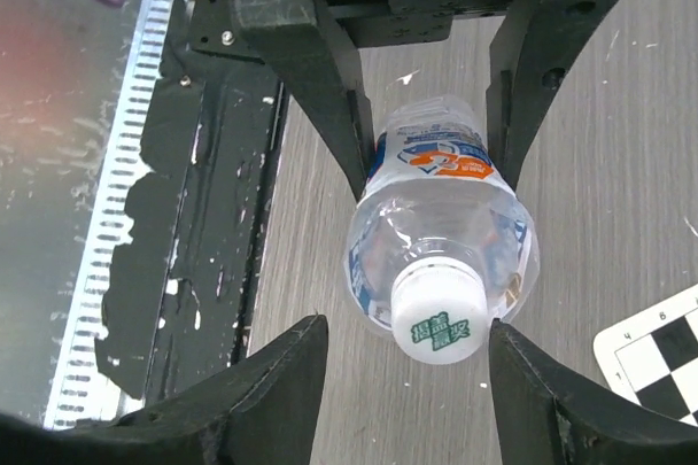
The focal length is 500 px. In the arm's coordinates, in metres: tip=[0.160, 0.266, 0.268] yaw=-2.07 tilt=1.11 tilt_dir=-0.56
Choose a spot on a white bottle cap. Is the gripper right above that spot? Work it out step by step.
White bottle cap: at (441, 318)
Going straight down, the gripper lands at: (404, 330)
Gap right in the image ~ 0.010 m
Gap up in the image ~ 0.003 m
Image right, in the arm's axes = (cos(yaw), sin(yaw)) = (cos(-2.07), sin(-2.07)) = (-0.479, -0.878)
Image up, in the arm's axes = (-sin(yaw), cos(yaw)) = (0.878, -0.479)
Move = gap right * image right + gap up * image up = 0.010 * (-0.479, -0.878) + 0.003 * (0.878, -0.479) = (-0.002, -0.010) m
New position = tip + move = (0.160, 0.266) + (-0.002, -0.010) = (0.158, 0.256) m
Length of the move = sqrt((-0.002)**2 + (-0.010)**2) = 0.010 m
Lined up (within 0.02 m)? 0.010 < 0.02, so yes
